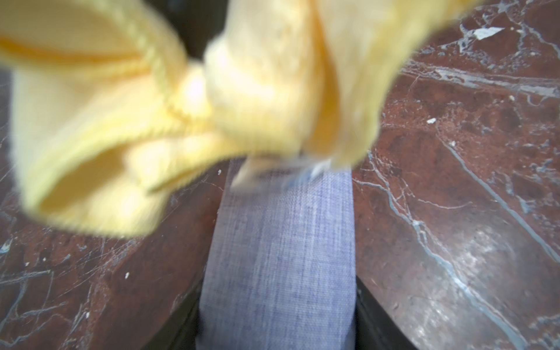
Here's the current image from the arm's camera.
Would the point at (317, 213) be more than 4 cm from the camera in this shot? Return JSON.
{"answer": true}
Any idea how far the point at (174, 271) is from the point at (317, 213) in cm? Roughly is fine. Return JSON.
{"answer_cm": 10}
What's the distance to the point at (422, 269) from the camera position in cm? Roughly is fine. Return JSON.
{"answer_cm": 10}
